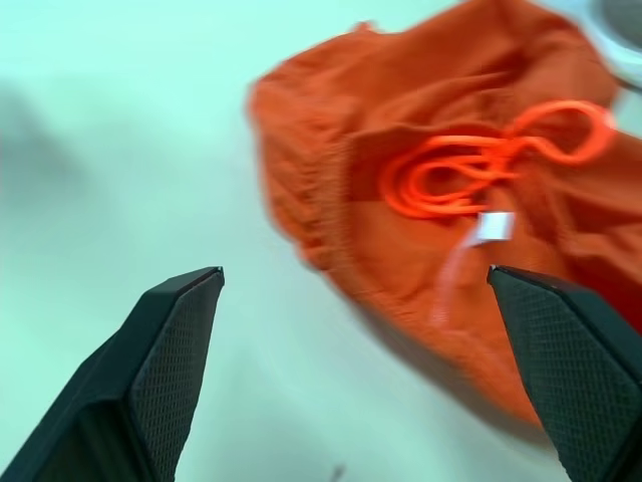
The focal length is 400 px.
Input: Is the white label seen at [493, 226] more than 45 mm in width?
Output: no
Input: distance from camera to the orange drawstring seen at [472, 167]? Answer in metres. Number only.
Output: 0.196
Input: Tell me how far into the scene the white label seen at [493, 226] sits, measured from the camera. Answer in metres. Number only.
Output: 0.182
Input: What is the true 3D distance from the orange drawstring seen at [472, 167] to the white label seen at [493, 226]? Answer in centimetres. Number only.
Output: 3.3
